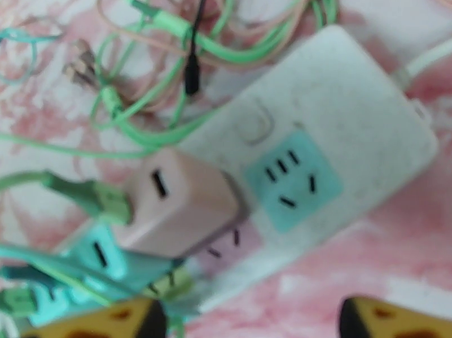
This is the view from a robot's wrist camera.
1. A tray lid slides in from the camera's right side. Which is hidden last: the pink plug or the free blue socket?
the pink plug
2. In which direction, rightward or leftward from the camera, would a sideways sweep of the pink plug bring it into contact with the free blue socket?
rightward
